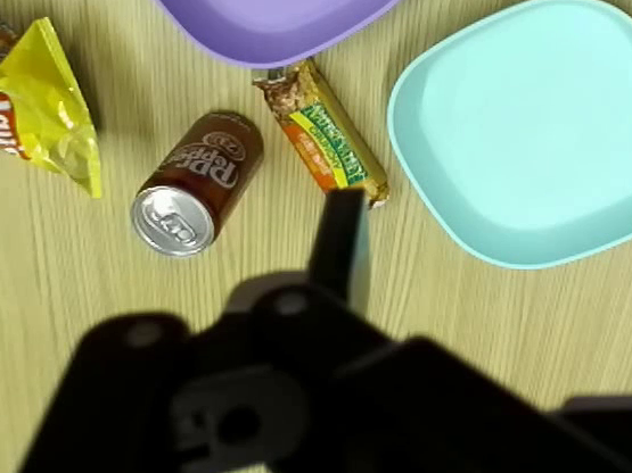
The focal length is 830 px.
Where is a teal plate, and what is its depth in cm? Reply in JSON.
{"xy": [542, 134], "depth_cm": 57.4}
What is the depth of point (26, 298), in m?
0.71
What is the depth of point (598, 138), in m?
0.57
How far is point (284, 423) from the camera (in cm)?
10.4
